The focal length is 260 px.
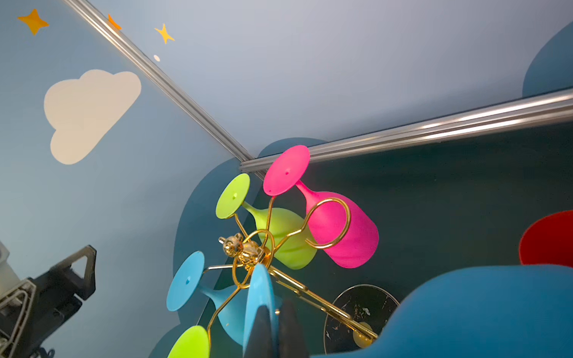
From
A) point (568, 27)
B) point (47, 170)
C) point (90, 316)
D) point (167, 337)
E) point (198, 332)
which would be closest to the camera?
point (198, 332)

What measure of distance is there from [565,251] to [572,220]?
3.4 cm

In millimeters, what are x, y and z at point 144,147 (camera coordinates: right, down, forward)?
(-442, -94, 766)

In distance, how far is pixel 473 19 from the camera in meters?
0.383

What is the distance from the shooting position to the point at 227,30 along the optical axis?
561 mm

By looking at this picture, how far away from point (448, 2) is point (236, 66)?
0.446 m

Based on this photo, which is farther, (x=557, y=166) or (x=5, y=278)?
(x=557, y=166)

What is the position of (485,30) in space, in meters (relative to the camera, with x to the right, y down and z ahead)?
(0.291, -0.205, 0.390)

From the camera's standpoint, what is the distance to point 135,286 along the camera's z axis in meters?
0.738

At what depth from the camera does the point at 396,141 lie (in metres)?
0.564

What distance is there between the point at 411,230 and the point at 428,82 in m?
0.260

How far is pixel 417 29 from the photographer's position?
0.421 meters

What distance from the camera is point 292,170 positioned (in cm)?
32.5

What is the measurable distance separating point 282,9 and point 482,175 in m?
0.462

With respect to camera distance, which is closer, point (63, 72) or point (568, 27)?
point (568, 27)

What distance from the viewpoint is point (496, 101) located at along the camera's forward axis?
47.3 cm

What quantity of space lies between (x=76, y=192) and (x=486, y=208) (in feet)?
2.987

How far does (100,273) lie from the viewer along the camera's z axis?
682 mm

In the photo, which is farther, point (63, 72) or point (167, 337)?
point (167, 337)

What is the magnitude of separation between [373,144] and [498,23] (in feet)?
0.906

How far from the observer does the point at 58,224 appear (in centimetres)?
62.1

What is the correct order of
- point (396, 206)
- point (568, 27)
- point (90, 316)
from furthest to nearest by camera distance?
point (90, 316)
point (396, 206)
point (568, 27)

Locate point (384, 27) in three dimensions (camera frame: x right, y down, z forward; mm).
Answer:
(164, -239, 438)
